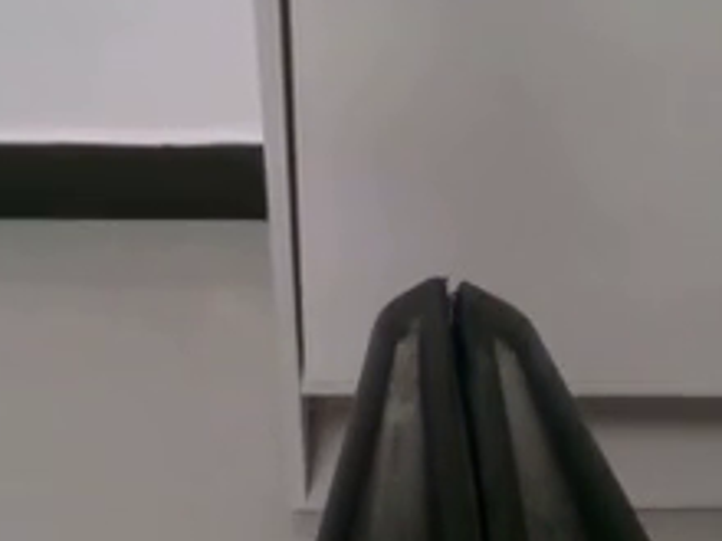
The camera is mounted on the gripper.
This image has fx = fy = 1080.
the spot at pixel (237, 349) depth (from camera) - 67.9cm.
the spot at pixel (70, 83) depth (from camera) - 68.0cm.
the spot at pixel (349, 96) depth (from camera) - 38.9cm.
